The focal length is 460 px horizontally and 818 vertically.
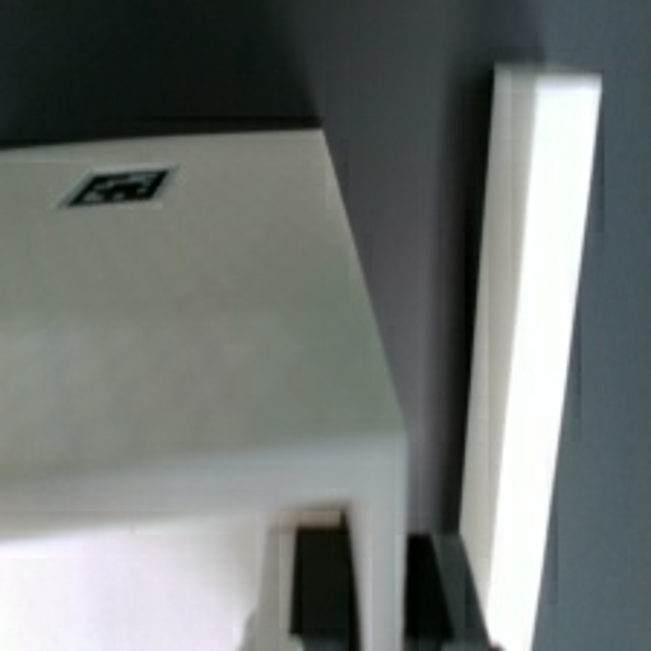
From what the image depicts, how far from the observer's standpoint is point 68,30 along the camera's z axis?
0.149m

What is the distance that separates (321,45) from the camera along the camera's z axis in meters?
0.157

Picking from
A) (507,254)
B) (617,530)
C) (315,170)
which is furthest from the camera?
(617,530)

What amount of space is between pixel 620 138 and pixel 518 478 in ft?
0.268

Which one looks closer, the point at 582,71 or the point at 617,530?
the point at 582,71

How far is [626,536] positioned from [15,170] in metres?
0.254

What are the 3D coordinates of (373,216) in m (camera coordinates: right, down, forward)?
(0.016, -0.022, 0.171)

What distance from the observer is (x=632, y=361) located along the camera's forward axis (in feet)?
0.634

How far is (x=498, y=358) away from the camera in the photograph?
165mm

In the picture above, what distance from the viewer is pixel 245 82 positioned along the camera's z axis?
157 mm

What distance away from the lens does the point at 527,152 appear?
0.475 ft

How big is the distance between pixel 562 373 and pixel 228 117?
0.409 ft

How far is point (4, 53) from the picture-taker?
14.9cm

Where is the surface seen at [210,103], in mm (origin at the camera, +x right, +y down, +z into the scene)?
(-41, -42, 157)

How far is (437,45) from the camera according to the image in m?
0.160

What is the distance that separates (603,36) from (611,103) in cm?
1.5

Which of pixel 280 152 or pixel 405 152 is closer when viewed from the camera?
pixel 280 152
